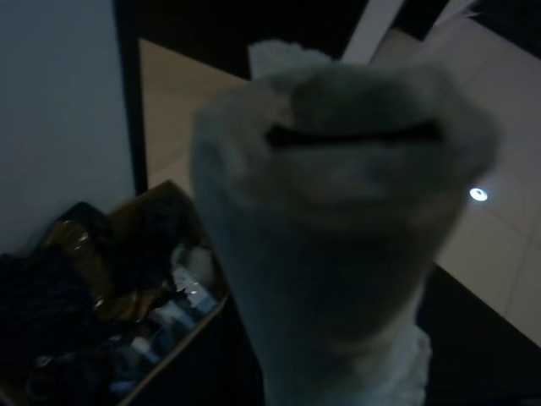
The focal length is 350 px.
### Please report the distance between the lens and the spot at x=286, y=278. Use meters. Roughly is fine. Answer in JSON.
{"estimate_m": 0.10}

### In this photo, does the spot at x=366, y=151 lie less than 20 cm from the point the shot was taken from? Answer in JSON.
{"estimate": true}

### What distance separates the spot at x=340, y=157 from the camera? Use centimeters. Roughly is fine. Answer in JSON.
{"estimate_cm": 10}

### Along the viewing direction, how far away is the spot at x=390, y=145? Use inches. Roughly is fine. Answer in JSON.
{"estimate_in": 4}

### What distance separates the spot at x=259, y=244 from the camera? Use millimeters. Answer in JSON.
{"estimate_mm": 98}

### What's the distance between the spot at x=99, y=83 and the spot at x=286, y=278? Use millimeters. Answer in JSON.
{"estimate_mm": 559}

